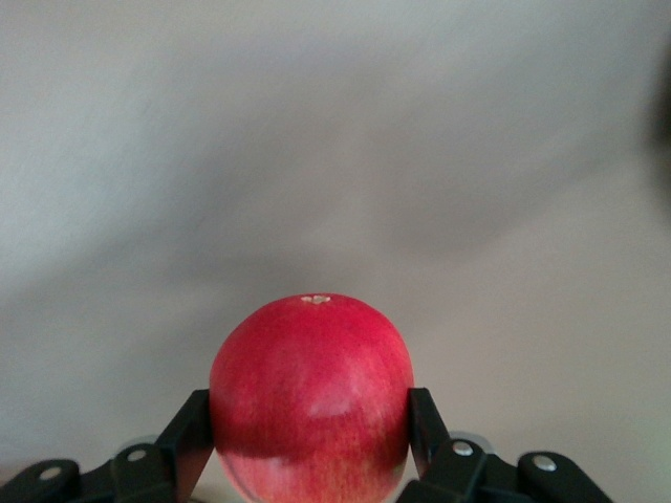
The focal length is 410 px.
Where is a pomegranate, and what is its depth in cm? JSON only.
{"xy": [310, 377], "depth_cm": 12.1}
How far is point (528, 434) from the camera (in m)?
0.351
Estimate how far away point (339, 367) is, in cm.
12.4
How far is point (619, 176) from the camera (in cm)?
23.6
